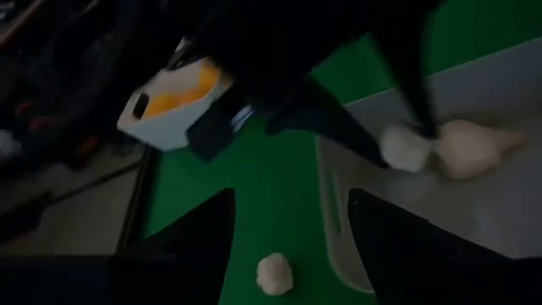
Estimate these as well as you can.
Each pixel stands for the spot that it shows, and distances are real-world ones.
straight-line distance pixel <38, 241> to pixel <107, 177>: 30.8 inches
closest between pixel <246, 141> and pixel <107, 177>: Pixel <246, 141>
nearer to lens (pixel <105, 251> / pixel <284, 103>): Pixel <284, 103>
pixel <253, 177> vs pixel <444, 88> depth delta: 5.5 inches
